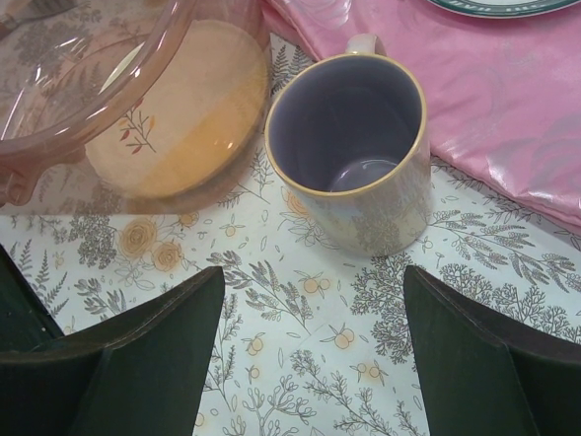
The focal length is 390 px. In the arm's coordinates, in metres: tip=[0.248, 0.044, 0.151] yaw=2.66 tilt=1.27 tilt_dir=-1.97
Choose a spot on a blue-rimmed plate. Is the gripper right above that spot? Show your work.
Blue-rimmed plate: pixel (476, 0)
Going straight down, the gripper lands at: (368, 325)
Gap right in the image ≈ 0.110 m
Gap up in the image ≈ 0.264 m
Image right, in the arm's axes = (cos(yaw), sin(yaw)) = (cos(2.66), sin(2.66)) = (-0.886, 0.463)
Image up, in the arm's axes = (-sin(yaw), cos(yaw)) = (-0.463, -0.886)
Move = gap right × image right + gap up × image up = 0.110 × (-0.886, 0.463) + 0.264 × (-0.463, -0.886) = (-0.220, -0.183) m
New position = tip + move = (0.248, 0.044) + (-0.220, -0.183) = (0.028, -0.139) m
Distance to move = √((-0.220)² + (-0.183)²) = 0.286 m
Lined up (within 0.02 m)? 0.286 ≥ 0.02, so no
